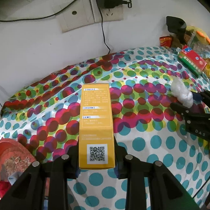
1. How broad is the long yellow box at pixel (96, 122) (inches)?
1.1 in
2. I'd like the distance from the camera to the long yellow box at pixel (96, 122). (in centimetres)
8.5 cm
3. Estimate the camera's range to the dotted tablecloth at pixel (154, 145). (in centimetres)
14.6 cm
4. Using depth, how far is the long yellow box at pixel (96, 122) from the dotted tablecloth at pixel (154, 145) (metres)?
0.130 m
